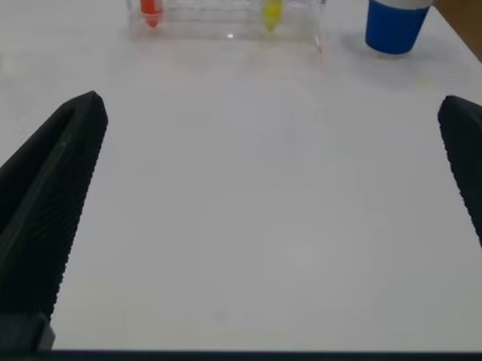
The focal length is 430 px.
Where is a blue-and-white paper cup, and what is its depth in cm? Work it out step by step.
Position in the image: (396, 28)
Edge pixels: (369, 8), (426, 12)
Size in the image = √((426 − 369)² + (12 − 8)²) = 57 px
Real size ≈ 6.3 cm
Distance = focal length × real size / size in the image = 430 × 6.3 / 57 = 47.5 cm
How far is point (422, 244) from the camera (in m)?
0.320
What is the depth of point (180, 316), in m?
0.274
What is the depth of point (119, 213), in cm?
33.5
